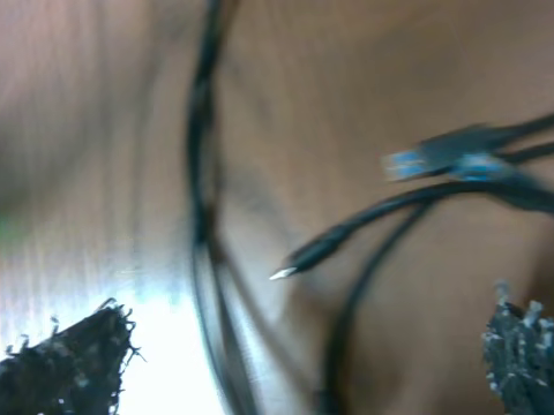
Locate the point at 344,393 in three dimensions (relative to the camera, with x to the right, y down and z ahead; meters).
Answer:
(0.027, 0.073, 0.146)

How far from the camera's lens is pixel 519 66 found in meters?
0.156

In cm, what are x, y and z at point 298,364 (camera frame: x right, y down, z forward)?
(0.9, 6.4, 15.1)

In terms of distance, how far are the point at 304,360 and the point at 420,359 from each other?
0.046 meters

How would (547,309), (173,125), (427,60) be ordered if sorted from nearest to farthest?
(547,309) < (427,60) < (173,125)

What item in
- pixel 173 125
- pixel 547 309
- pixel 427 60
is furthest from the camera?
pixel 173 125

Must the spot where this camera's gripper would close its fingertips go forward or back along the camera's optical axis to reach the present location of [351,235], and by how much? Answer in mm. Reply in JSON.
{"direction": "forward", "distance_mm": 62}

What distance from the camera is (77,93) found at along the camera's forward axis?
0.664 ft

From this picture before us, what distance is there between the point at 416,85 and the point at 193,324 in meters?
0.144

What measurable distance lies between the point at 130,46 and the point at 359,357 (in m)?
0.190

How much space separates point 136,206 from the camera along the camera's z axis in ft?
0.595

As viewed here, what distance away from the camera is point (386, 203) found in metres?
0.157

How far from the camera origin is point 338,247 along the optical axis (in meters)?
0.157

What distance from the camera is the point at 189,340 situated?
0.163 meters

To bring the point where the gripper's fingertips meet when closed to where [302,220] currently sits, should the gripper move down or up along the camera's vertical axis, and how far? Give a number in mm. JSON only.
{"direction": "up", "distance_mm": 29}

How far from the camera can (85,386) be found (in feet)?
0.275

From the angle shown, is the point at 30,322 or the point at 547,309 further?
the point at 30,322

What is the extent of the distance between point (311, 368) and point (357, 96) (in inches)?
4.70

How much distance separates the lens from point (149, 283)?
6.77 inches

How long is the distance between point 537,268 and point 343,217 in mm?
78

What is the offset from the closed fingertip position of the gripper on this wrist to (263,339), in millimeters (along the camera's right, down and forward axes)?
(-10, 21, 62)

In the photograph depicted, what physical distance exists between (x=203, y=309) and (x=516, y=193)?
14.0 centimetres

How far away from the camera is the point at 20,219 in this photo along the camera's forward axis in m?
0.193

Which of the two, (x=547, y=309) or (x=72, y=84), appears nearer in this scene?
(x=547, y=309)

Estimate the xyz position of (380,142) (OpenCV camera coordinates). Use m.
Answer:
(0.046, -0.029, 0.163)

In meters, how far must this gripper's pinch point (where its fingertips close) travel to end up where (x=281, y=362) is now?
0.065

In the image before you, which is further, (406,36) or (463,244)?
(406,36)
